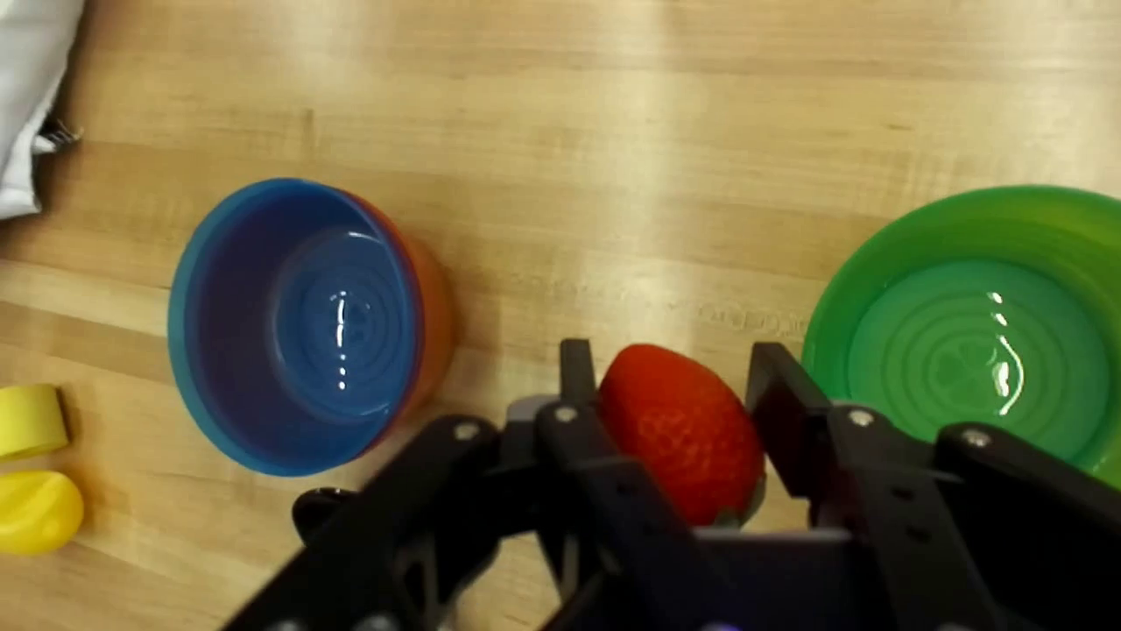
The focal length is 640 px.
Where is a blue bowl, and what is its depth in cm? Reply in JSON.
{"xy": [351, 323], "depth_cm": 29.8}
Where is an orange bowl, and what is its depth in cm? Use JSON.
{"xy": [434, 323], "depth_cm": 26.5}
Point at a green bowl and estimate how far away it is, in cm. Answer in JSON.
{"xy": [962, 343], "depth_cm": 23.3}
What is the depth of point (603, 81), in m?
0.279
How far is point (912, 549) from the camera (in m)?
0.082
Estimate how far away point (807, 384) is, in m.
0.141
